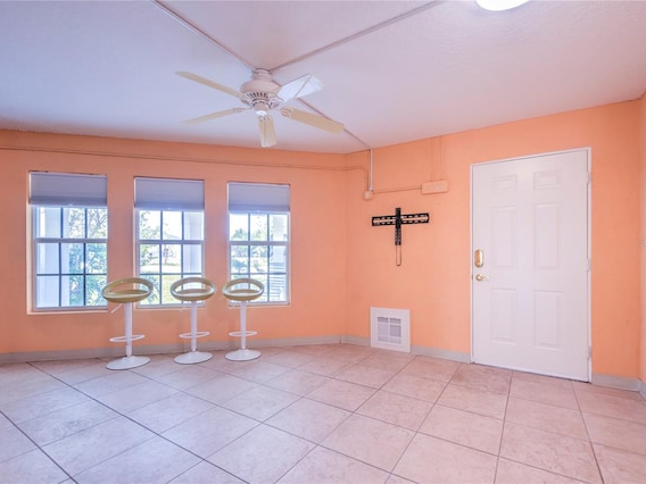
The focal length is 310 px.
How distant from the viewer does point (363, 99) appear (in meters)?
2.90

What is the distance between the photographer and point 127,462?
1901 mm

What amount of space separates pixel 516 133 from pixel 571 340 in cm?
219

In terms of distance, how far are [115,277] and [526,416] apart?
4448mm

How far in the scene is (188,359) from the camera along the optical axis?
3.65m

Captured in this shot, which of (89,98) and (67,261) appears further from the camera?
(67,261)

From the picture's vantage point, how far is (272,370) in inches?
134

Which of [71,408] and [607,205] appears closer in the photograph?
[71,408]

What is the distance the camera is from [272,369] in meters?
3.44

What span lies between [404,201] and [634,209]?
2156mm

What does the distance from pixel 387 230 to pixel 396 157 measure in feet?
3.18

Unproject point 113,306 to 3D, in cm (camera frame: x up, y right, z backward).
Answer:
(-80, -260, -384)

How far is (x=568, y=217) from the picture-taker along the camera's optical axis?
3189 millimetres

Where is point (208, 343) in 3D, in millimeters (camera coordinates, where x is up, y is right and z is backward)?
(-1334, -1500, -4084)

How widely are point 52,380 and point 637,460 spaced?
4787mm

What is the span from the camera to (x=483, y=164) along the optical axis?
361 centimetres

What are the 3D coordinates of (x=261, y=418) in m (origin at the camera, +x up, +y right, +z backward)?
(-1.37, -0.48, -2.43)

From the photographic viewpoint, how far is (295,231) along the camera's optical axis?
441cm

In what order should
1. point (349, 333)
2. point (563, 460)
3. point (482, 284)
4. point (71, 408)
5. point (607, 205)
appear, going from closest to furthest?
point (563, 460) → point (71, 408) → point (607, 205) → point (482, 284) → point (349, 333)

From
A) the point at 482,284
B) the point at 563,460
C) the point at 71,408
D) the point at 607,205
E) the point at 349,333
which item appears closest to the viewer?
the point at 563,460

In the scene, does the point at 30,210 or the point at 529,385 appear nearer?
the point at 529,385

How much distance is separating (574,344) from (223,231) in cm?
410

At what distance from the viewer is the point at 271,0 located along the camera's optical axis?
173cm
